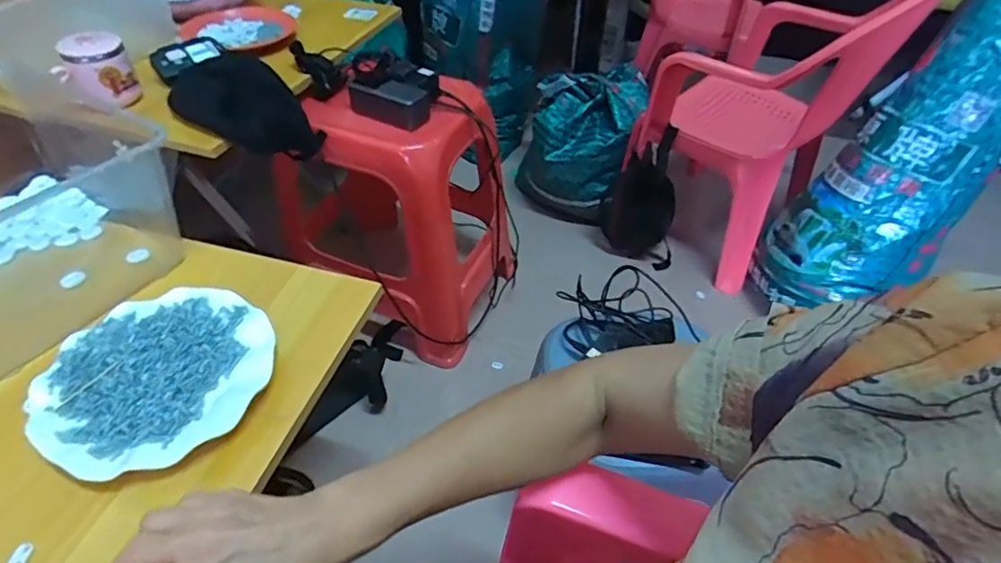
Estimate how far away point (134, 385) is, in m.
0.471
